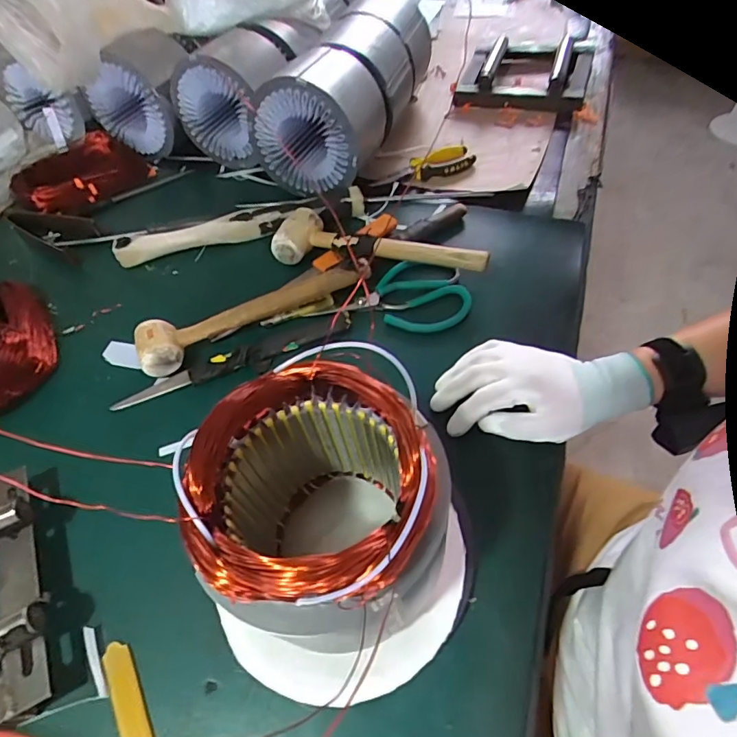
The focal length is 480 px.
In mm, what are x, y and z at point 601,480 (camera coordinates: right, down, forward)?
(302, 145, 618)

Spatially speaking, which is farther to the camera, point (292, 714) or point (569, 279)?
point (569, 279)

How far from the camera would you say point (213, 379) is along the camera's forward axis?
512mm

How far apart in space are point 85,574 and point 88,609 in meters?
0.030

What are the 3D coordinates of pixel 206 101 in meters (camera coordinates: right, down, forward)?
(-0.247, -0.408, 0.728)

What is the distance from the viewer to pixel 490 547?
0.395 m

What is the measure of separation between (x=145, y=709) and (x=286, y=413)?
25.3 cm

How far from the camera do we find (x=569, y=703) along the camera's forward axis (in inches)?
17.54

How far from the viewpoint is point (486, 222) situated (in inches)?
24.09

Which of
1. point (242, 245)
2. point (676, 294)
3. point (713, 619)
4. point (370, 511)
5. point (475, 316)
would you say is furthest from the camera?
point (676, 294)

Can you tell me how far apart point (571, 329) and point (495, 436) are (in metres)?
0.175

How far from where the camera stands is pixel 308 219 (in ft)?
1.996

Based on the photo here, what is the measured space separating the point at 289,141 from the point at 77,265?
344 millimetres

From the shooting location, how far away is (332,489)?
416mm

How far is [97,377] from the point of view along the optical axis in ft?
1.748

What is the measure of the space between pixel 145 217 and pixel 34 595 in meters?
0.570

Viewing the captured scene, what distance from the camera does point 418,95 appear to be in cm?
88.1

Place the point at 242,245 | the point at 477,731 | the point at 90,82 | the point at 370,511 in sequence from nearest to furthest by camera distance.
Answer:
the point at 477,731
the point at 370,511
the point at 242,245
the point at 90,82

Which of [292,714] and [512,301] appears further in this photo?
[512,301]

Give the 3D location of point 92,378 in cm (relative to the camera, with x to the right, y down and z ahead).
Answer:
(-30.8, 1.1, 53.3)

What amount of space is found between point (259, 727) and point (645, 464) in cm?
119.3

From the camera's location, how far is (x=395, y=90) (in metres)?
0.701

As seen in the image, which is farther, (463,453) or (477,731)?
(463,453)
